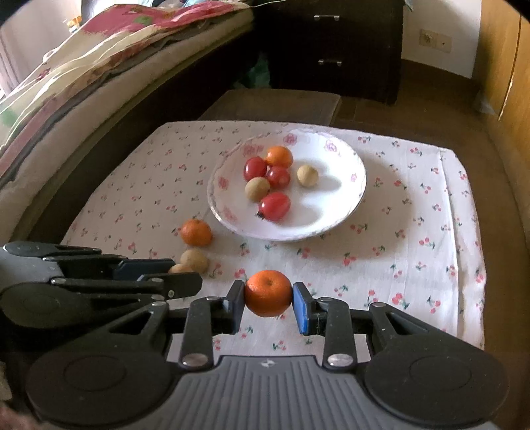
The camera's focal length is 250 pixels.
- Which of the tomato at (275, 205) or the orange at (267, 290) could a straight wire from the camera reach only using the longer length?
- the tomato
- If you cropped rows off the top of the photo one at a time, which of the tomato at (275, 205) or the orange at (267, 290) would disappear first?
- the tomato
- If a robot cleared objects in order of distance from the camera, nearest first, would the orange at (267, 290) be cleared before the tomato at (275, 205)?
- yes
